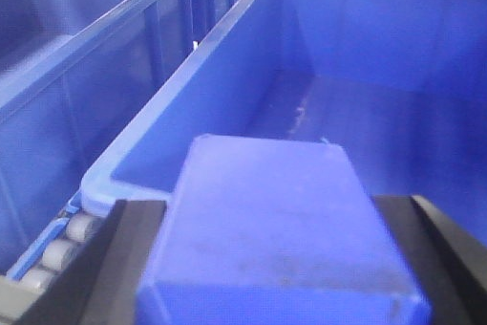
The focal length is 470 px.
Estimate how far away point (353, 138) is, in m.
0.607
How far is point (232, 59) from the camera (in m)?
0.518
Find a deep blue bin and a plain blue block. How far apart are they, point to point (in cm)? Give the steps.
Deep blue bin: at (438, 80), depth ≈ 66.1 cm
Plain blue block: at (275, 252), depth ≈ 7.0 cm
Offset across the image ≈ 24.1 cm
Depth offset = 66.1 - 7.0 = 59.1 cm
Straight-line distance = √(offset across the image² + depth offset²) = √(24.1² + 59.1²) = 63.8 cm
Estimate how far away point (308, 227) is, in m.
0.078
